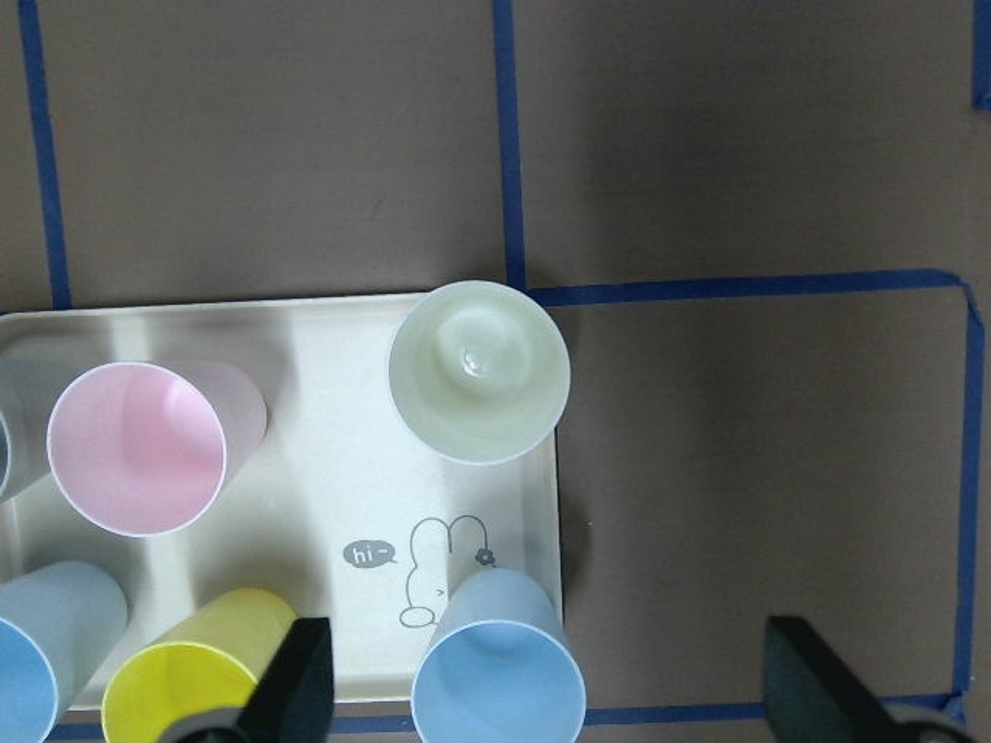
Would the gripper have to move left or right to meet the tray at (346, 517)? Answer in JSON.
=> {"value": "left"}
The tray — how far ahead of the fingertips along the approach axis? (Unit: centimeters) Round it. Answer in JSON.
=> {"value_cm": 23}
